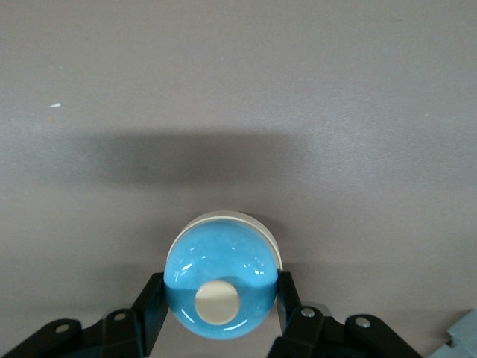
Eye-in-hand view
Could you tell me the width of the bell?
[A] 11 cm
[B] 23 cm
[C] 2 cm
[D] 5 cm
[D]

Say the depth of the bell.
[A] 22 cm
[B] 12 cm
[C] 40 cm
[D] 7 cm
[B]

